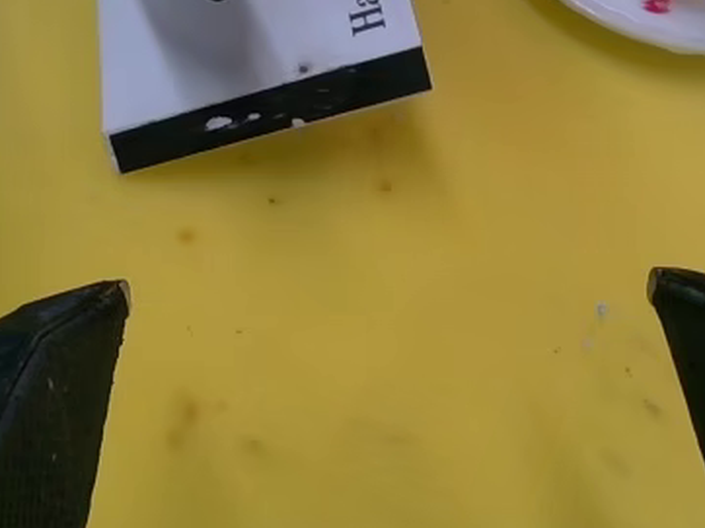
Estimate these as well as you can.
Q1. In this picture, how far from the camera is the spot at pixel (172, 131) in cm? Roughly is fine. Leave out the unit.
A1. 19

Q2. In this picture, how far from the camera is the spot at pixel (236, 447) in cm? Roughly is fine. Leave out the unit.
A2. 17

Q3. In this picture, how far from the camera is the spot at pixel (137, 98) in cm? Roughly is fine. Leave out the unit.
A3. 19

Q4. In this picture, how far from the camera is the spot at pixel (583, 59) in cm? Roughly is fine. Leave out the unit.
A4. 24

